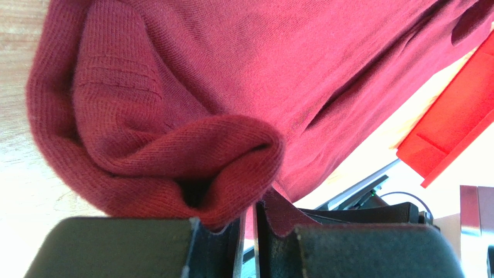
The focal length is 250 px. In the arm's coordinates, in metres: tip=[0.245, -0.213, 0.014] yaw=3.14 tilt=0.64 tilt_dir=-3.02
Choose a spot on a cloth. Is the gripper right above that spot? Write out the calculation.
Cloth: at (184, 90)
Going straight down, the gripper lands at: (239, 162)
Offset right in the picture ≈ -0.025 m
Offset up in the picture ≈ 0.064 m
Picture right, in the arm's axes = (cos(yaw), sin(yaw)) = (cos(3.14), sin(3.14)) = (-1.000, 0.002)
Picture up, in the arm's axes = (-sin(yaw), cos(yaw)) = (-0.002, -1.000)
Move = offset right × picture right + offset up × picture up = -0.025 × (-1.000, 0.002) + 0.064 × (-0.002, -1.000) = (0.025, -0.064) m
New position = tip + move = (0.245, -0.213) + (0.025, -0.064) = (0.270, -0.277) m
Distance to move = √(0.025² + (-0.064)²) = 0.069 m
Lined up (within 0.02 m)? 0.069 ≥ 0.02, so no
